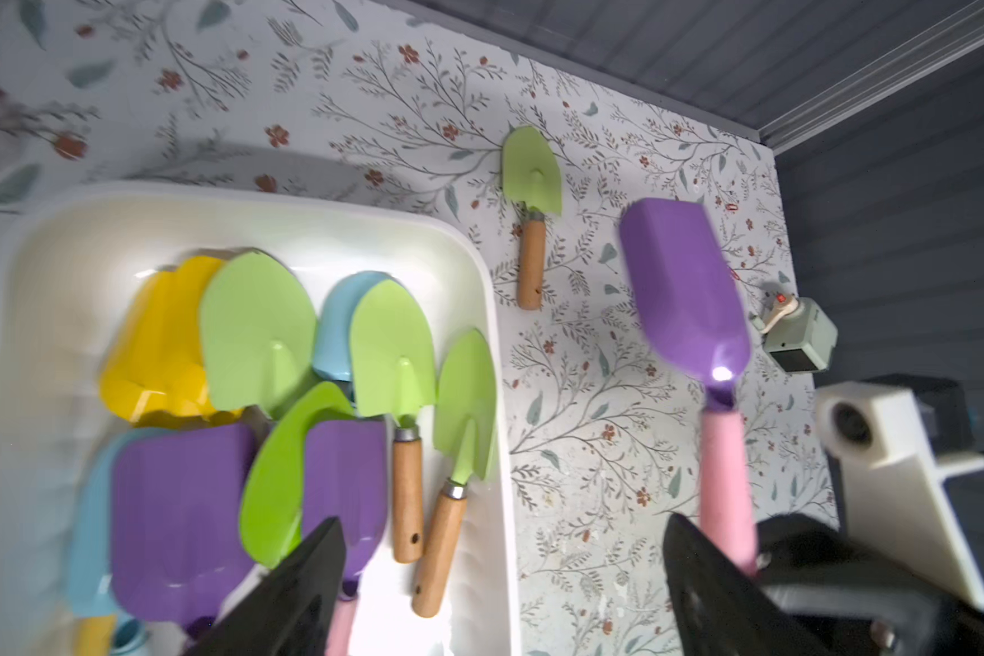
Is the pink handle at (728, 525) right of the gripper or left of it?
right
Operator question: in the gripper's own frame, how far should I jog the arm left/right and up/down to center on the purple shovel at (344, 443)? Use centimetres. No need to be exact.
left 10 centimetres / down 8 centimetres
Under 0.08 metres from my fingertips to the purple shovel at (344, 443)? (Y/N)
N
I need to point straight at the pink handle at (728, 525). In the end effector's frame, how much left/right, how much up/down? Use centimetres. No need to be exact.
right 10 centimetres / down 6 centimetres
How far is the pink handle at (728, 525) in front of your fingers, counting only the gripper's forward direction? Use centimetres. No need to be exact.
4 centimetres
